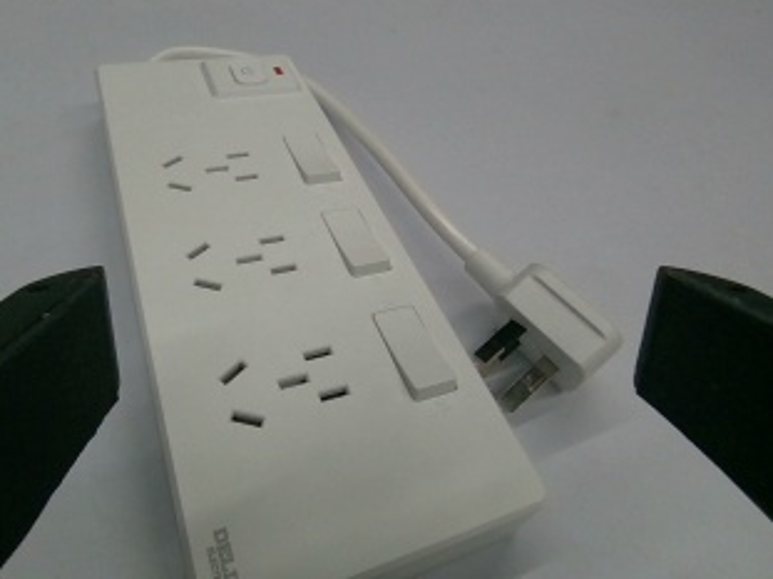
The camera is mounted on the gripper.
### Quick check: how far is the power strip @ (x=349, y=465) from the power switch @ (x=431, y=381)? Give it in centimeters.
About 3.2 cm.

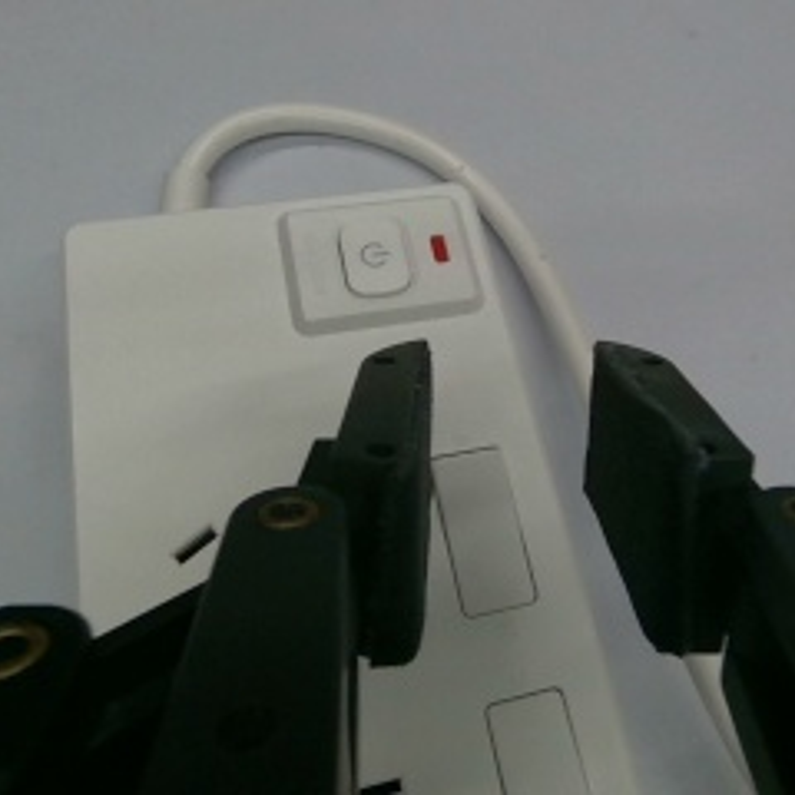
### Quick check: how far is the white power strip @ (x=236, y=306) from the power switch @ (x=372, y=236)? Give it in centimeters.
About 3.1 cm.

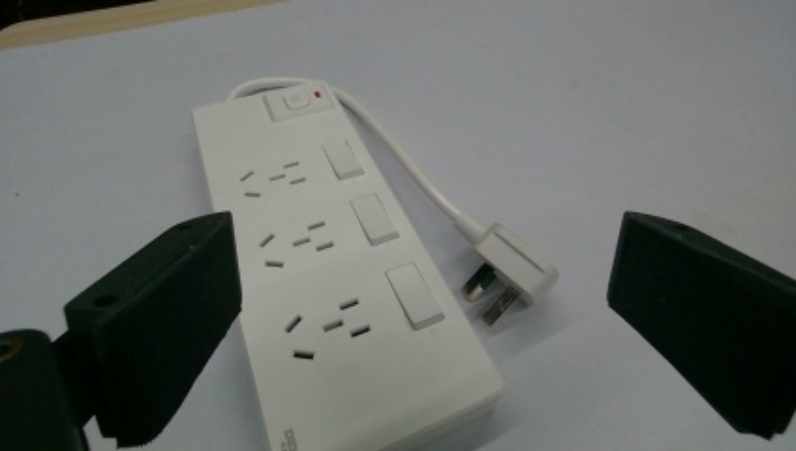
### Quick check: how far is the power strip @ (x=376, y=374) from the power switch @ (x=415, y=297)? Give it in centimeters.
About 3.4 cm.

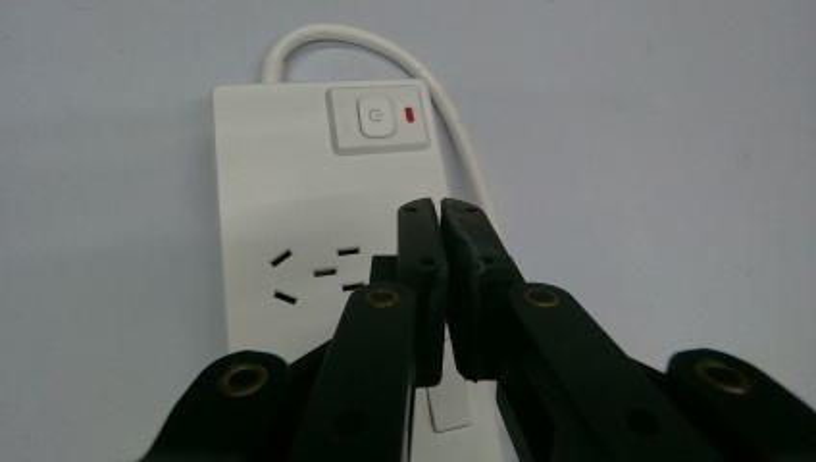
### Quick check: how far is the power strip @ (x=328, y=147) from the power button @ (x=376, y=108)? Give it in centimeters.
About 2.5 cm.

